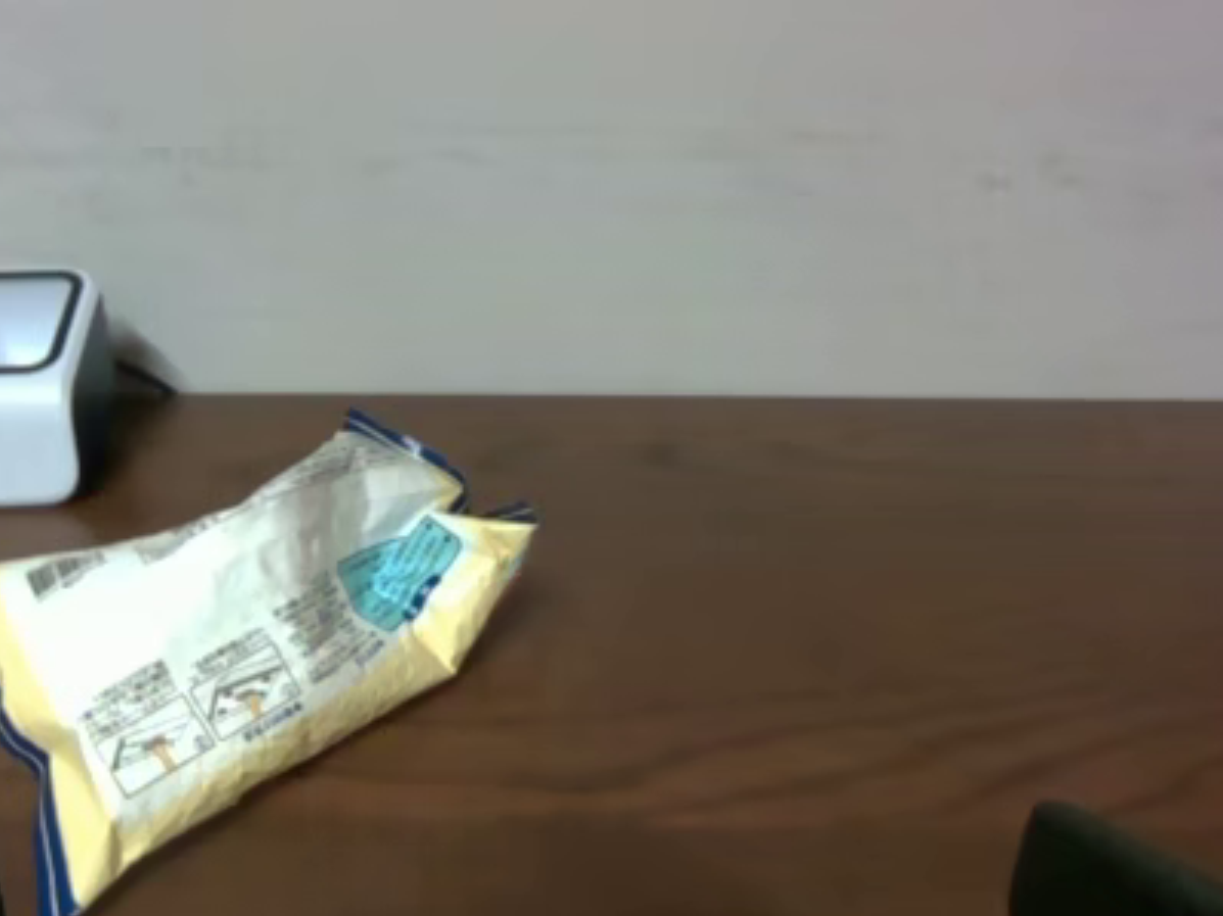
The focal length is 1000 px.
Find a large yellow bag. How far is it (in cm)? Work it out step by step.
Position in the image: (173, 657)
Edges: (7, 749), (527, 540)
Span in pixels = √((527 - 7)² + (749 - 540)²) = 560 px
Actual span ≈ 18.0 cm
Distance = focal length × actual span / span in pixels = 1000 × 18.0 / 560 = 32.1 cm
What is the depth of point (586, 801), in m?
0.321
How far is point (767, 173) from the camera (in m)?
0.535
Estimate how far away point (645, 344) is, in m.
0.587
